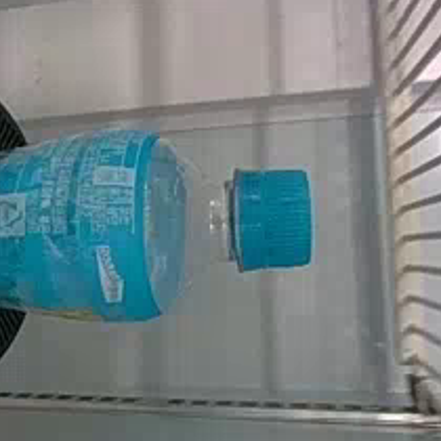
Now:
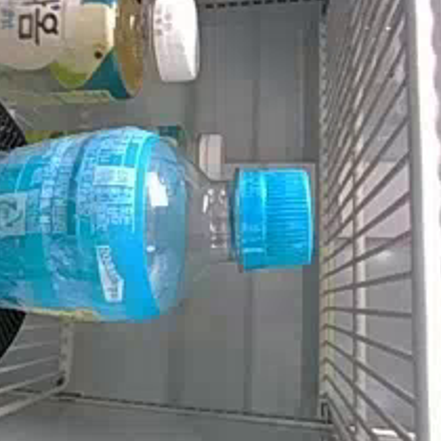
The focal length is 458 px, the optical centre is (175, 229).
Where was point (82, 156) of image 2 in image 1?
moved
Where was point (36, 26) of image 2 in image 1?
out of view
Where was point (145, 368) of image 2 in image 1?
[98, 339]
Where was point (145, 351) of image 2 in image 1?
hidden
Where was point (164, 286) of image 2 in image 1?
moved
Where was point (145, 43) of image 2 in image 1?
out of view
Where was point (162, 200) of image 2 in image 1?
moved
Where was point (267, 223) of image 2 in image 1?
moved
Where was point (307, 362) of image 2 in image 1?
[370, 306]
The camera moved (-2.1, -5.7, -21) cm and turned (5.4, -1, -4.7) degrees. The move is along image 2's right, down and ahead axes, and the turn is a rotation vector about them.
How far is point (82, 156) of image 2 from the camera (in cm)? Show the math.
In image 1: it moved, so can't triangulate
Depth ~ 13.3 cm
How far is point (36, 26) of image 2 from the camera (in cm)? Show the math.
In image 1: out of view, so can't triangulate
Depth ~ 21.5 cm
